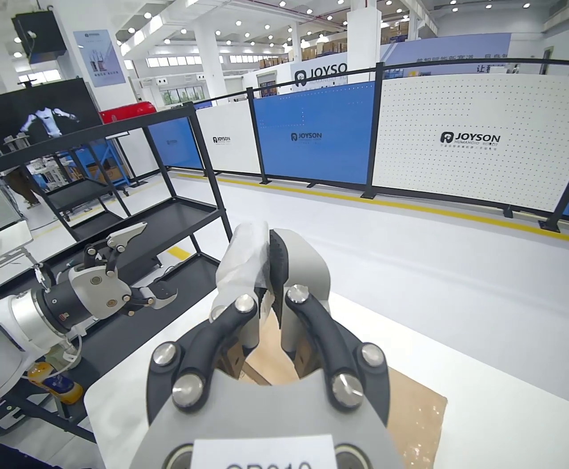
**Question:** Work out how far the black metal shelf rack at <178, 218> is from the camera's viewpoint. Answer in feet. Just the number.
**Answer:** 2.6

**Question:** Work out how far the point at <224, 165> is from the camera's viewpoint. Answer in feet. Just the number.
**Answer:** 10.8

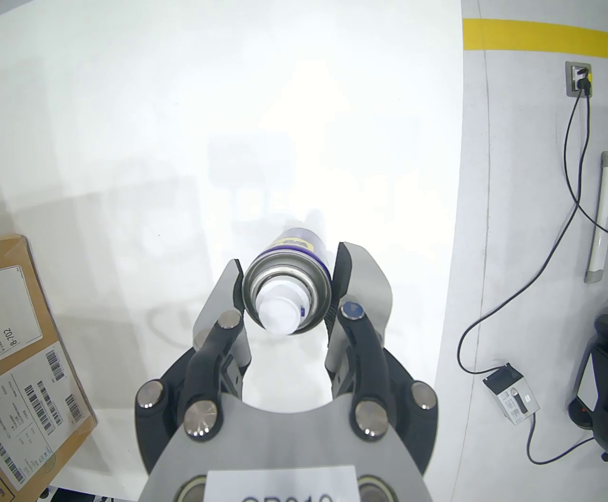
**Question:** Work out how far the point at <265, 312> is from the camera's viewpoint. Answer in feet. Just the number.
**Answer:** 0.3

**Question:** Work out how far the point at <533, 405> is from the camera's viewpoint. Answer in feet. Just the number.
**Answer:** 2.7

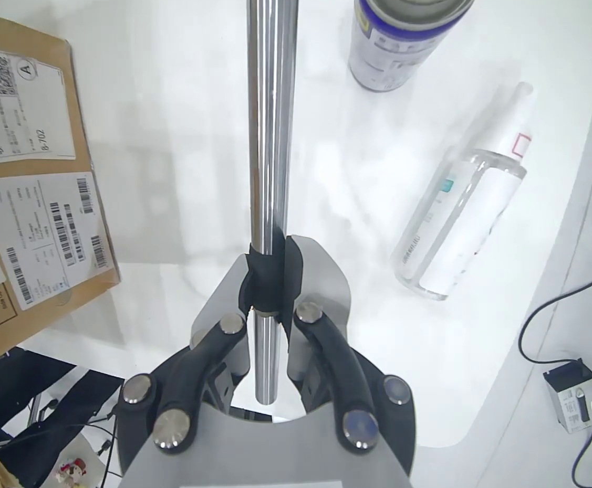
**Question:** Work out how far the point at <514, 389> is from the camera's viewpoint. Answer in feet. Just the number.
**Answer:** 2.7

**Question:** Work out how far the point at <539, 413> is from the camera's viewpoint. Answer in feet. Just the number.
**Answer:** 2.8

